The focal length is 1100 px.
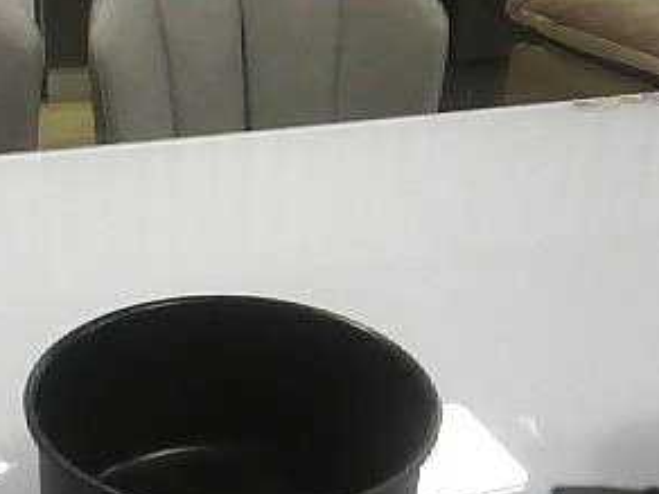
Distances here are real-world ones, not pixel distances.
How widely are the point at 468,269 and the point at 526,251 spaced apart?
59 mm

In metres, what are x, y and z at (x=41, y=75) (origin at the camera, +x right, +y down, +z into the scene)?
(-0.332, -0.198, 1.260)

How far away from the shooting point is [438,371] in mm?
651

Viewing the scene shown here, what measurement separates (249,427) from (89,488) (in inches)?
6.17

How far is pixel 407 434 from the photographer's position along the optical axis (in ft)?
1.513

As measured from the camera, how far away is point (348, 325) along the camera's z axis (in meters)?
0.491

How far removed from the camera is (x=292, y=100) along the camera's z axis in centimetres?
146.8

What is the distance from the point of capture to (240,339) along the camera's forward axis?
513 mm

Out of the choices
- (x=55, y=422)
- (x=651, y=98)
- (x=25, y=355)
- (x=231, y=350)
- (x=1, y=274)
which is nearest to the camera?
(x=55, y=422)

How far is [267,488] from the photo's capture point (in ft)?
1.739

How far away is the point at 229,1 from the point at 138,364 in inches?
38.76

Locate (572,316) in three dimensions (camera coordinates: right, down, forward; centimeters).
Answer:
(15.3, 4.5, 72.8)

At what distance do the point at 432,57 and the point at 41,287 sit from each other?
2.737ft

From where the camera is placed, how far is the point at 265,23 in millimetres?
1442

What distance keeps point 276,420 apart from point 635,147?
24.39 inches

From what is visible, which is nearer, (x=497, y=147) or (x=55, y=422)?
(x=55, y=422)

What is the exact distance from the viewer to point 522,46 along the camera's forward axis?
6.514 feet

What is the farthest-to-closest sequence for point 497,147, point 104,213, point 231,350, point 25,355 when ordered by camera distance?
point 497,147, point 104,213, point 25,355, point 231,350

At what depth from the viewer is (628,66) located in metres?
1.800

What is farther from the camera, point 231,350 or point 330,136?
point 330,136

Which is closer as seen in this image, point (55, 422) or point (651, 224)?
point (55, 422)

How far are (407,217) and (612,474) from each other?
0.332m

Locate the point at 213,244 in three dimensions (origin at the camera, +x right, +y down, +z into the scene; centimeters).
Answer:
(-8.3, -0.2, 78.8)
